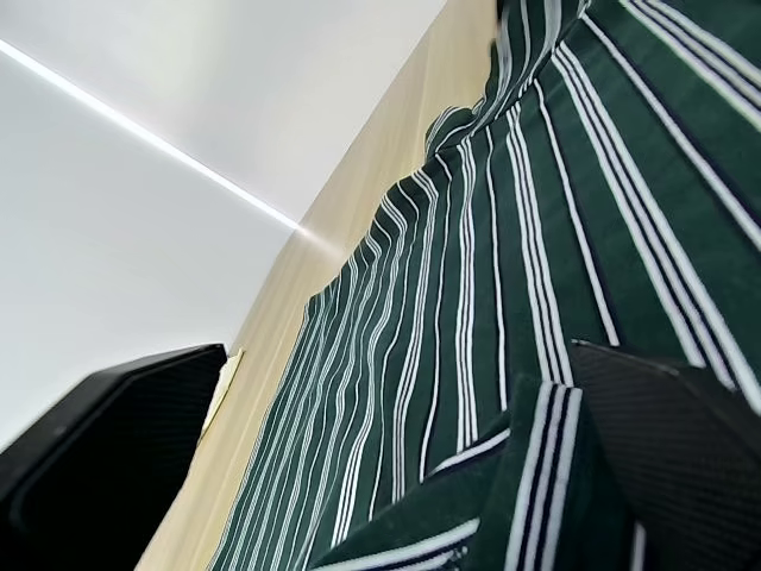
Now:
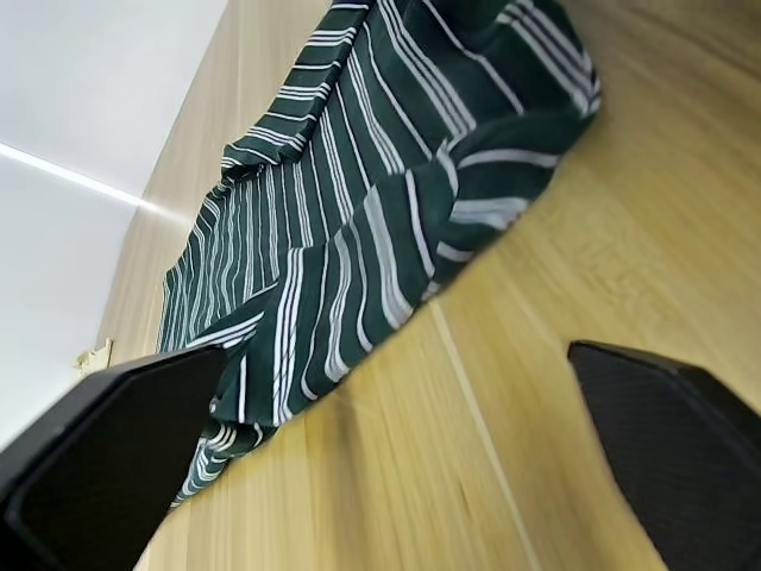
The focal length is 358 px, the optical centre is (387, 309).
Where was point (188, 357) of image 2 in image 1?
on the gripper
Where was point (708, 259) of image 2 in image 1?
out of view
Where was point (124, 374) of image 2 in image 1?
on the gripper
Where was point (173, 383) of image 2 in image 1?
on the gripper
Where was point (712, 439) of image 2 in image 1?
on the gripper
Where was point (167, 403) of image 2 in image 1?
on the gripper
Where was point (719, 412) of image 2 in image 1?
on the gripper
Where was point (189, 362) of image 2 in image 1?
on the gripper
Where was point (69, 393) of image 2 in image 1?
on the gripper
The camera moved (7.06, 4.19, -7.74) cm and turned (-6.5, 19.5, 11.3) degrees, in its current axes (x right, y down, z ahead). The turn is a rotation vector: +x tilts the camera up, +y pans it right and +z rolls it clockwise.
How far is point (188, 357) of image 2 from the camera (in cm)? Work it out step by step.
In image 1: it moves with the camera, so can't triangulate
Depth by eye ≈ 8.0 cm
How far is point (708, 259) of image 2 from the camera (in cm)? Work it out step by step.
In image 1: out of view, so can't triangulate
Depth by eye ≈ 9.2 cm
